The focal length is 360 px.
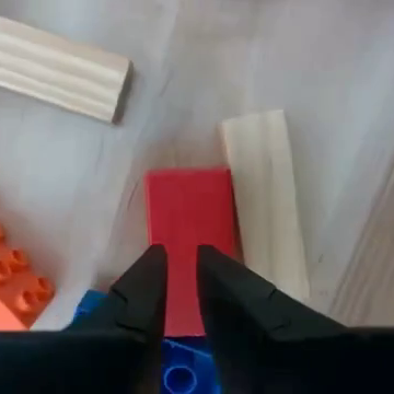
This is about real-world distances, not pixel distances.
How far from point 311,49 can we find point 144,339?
140 millimetres

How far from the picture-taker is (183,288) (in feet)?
0.388

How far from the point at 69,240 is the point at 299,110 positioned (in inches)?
4.48

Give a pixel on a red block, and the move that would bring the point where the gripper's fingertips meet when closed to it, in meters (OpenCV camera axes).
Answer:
[191, 236], offset (0.004, -0.006, 0.013)

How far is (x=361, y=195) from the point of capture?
0.162 m

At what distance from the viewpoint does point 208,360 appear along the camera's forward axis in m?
0.141

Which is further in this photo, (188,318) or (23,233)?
(23,233)

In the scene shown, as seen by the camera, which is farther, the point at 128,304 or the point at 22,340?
the point at 128,304

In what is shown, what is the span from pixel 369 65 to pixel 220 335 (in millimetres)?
130

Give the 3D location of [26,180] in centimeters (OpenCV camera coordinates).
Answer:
(-7.5, -0.7, 14.8)

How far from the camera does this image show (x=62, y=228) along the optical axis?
0.498ft

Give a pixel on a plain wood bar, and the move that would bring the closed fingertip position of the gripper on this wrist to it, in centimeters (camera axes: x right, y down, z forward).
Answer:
[265, 197], offset (3.2, -2.0, 3.3)

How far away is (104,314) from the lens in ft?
0.203

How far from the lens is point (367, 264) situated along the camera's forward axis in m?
0.165

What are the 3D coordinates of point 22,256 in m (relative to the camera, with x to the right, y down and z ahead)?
(-0.077, 0.026, 0.147)

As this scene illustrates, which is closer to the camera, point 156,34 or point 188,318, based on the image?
point 188,318

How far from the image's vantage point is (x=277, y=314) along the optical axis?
0.066m

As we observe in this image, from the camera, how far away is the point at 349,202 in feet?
0.530

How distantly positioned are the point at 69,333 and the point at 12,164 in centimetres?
13.4
